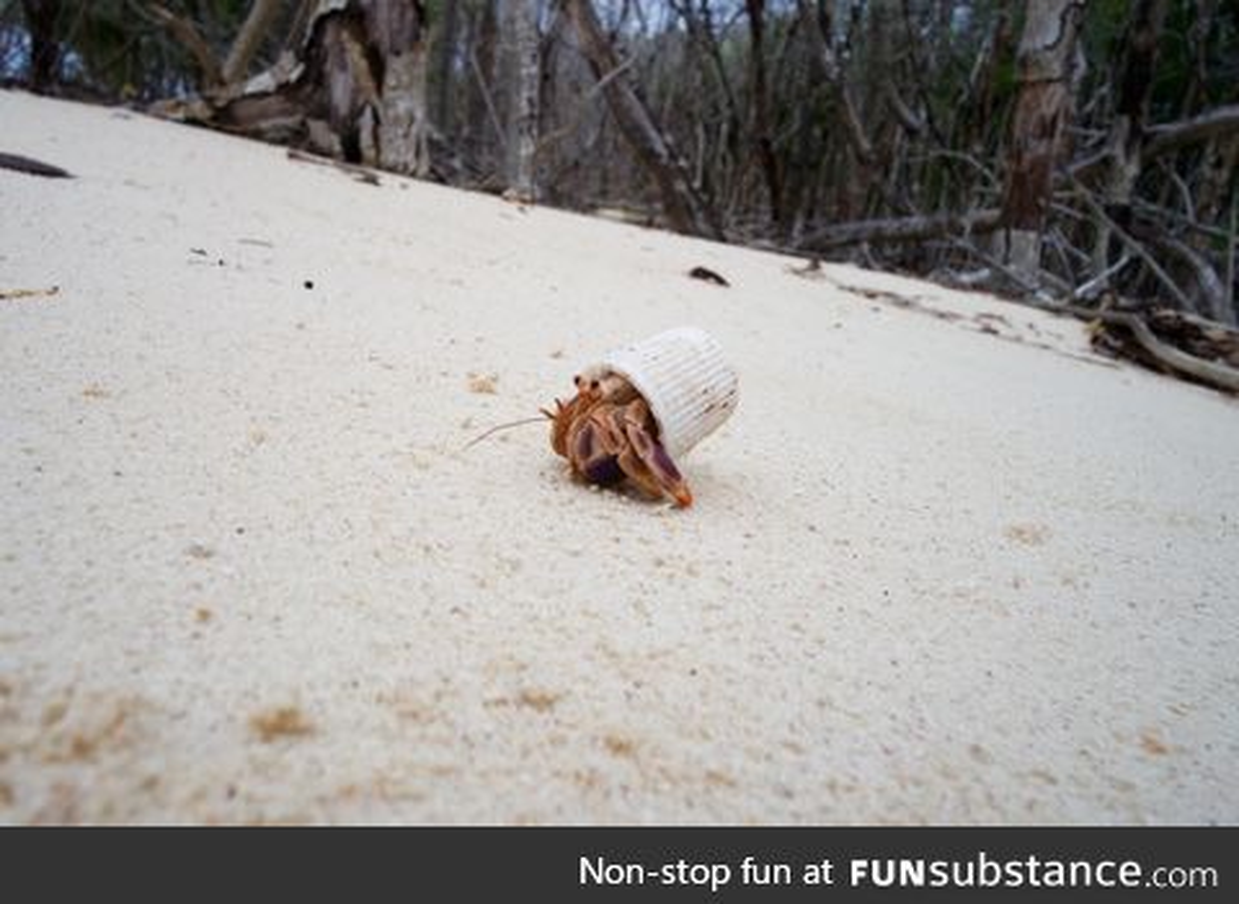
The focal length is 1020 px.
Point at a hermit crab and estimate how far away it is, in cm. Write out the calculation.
Position in the image: (646, 411)
Edges: (571, 466), (721, 357)
Size in pixels = √((721 - 571)² + (466 - 357)²) = 185 px
Physical size ≈ 4.6 cm
Distance = focal length × physical size / size in pixels = 1020 × 4.6 / 185 = 25.4 cm
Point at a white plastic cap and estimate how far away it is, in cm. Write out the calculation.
Position in the image: (680, 383)
Edges: (638, 342), (721, 424)
Size in pixels = √((721 - 638)² + (424 - 342)²) = 117 px
Physical size ≈ 3.0 cm
Distance = focal length × physical size / size in pixels = 1020 × 3.0 / 117 = 26.2 cm
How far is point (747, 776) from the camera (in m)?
0.166
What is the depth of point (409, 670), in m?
0.174
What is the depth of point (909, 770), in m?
0.171
